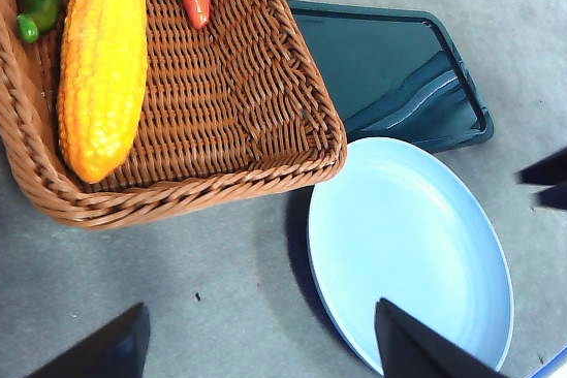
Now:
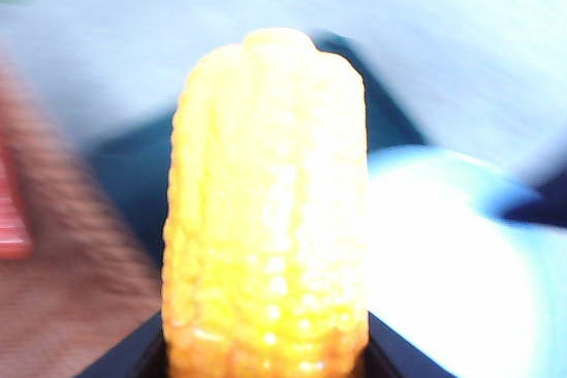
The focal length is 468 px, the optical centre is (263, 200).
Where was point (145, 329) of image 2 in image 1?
on the gripper
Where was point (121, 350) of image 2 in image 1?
on the gripper
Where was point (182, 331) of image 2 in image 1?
moved
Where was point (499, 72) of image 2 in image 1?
[550, 110]
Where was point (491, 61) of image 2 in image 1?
[545, 100]
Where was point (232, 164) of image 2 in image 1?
out of view
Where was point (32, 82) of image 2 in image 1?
out of view
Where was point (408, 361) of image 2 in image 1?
on the gripper
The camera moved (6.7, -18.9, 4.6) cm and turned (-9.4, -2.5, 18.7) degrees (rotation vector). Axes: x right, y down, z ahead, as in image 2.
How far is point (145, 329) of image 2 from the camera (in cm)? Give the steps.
Same point in image 1: it moves with the camera, so can't triangulate
Estimated depth: about 10.4 cm
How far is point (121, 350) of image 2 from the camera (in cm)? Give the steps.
Same point in image 1: it moves with the camera, so can't triangulate
Estimated depth: about 9.5 cm
